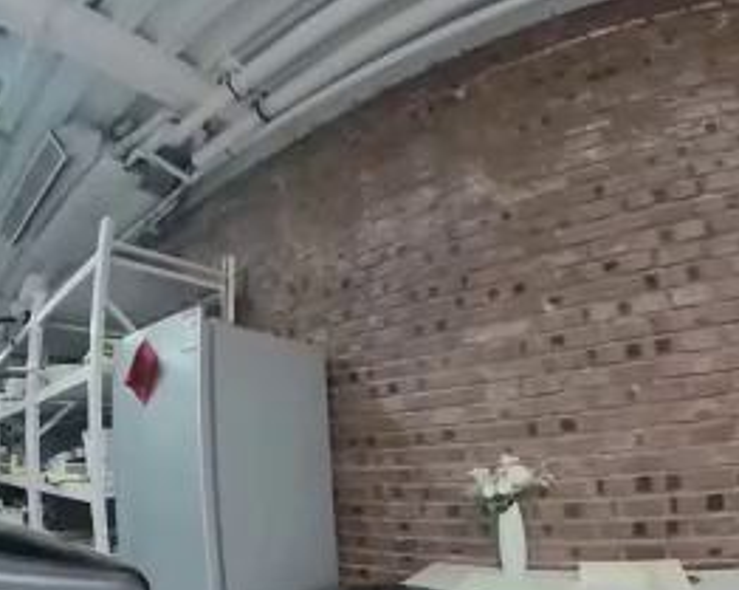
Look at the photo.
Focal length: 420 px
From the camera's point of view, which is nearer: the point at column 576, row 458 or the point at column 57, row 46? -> The point at column 576, row 458.
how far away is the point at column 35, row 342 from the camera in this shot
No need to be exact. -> About 1.9 metres.
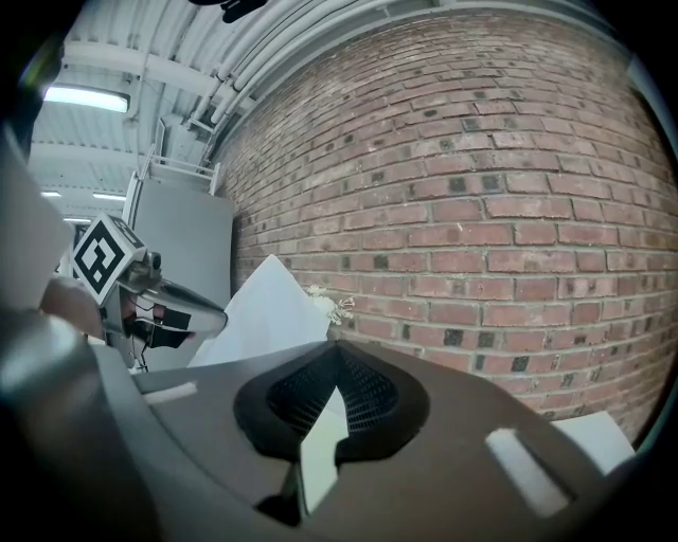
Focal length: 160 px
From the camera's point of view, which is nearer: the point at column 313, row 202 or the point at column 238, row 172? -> The point at column 313, row 202.
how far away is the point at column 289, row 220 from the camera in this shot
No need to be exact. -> About 0.6 metres.
